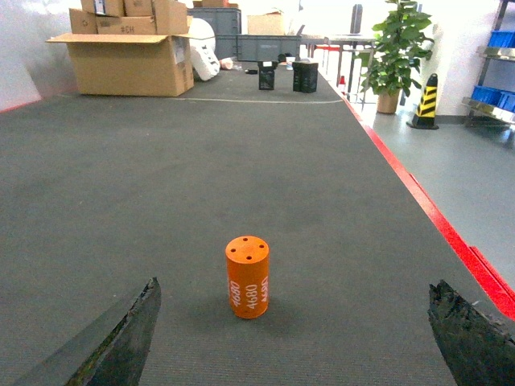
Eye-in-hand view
What's the distance from my viewpoint to the orange cap? (in millimetres) Just the number.
316
Could you tell me whether the orange cap would fit into a gap 80 millimetres wide?
Yes
The orange cap — how long is it? (in millimetres) Just the number.
89
